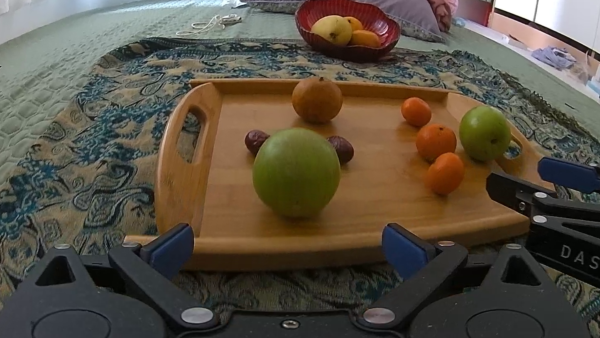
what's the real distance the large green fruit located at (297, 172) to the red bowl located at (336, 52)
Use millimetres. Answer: 416 mm
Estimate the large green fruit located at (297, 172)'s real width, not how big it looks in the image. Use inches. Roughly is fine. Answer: 2 in
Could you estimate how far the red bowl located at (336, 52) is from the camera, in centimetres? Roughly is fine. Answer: 54 cm
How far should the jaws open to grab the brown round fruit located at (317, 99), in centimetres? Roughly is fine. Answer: 5 cm
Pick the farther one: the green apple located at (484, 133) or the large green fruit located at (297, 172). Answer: the green apple
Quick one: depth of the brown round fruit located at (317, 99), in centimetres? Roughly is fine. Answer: 30 cm
